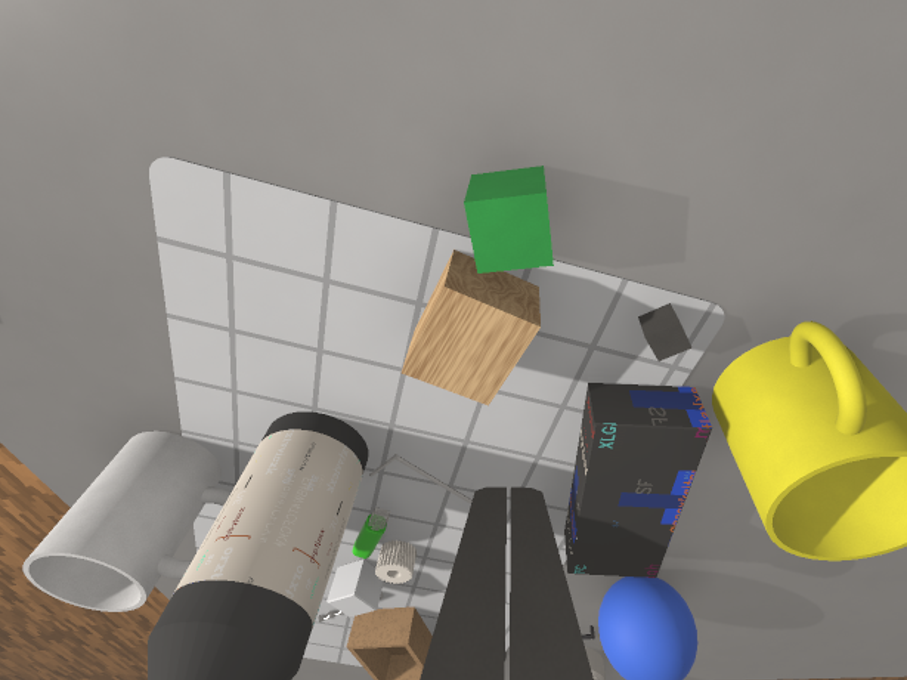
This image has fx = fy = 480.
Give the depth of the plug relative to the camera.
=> approximately 36.0 cm
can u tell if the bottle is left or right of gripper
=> left
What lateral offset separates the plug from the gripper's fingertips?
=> 10.2 cm left
